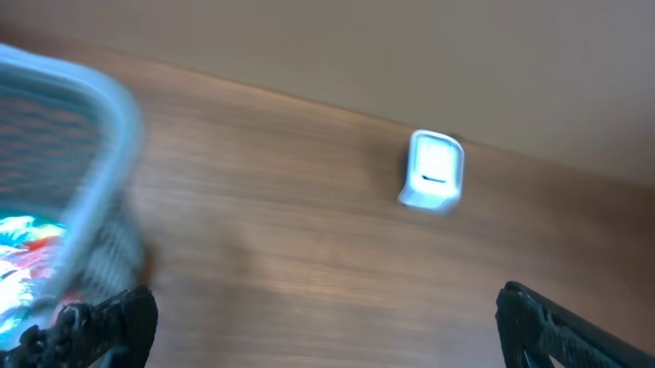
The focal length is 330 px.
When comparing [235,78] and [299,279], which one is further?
[235,78]

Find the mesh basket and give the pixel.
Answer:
(97,112)

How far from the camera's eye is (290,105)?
0.671m

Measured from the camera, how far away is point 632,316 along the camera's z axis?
0.634 metres

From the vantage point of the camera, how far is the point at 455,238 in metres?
0.619

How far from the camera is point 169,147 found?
0.563 meters

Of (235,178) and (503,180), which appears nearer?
(235,178)

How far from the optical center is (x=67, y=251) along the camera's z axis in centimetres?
20.9

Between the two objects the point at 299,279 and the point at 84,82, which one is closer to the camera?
the point at 84,82

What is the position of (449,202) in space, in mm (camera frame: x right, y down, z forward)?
(238, 36, 654)

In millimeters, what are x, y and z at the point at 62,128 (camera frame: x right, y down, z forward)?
(-237, -50, 293)

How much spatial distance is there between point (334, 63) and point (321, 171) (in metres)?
0.197

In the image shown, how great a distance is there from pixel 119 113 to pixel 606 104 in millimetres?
787

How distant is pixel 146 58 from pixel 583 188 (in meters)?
0.994

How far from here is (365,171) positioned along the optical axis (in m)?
0.642

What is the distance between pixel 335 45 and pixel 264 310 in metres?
0.444

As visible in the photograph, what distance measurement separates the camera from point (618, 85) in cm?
58.4

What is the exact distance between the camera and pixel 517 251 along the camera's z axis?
25.14 inches
